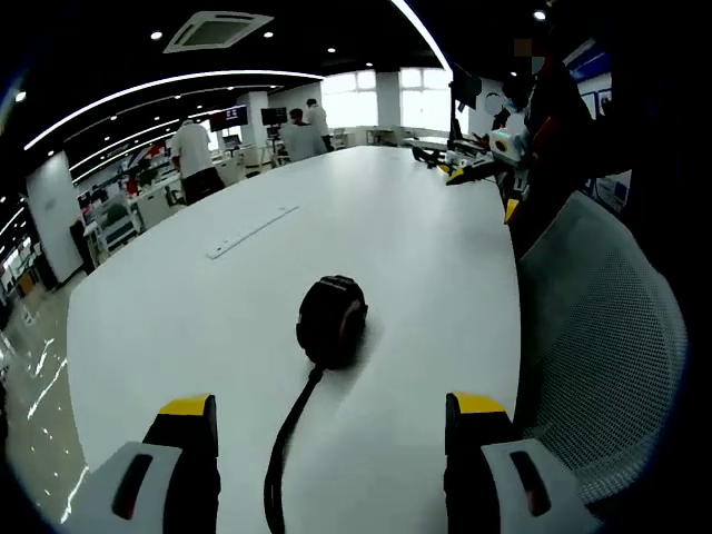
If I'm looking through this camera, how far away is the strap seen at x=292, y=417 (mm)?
about 205 mm
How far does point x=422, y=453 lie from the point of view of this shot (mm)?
about 166 mm
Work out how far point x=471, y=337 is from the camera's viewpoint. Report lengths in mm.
about 253 mm
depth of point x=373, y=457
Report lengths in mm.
about 170 mm
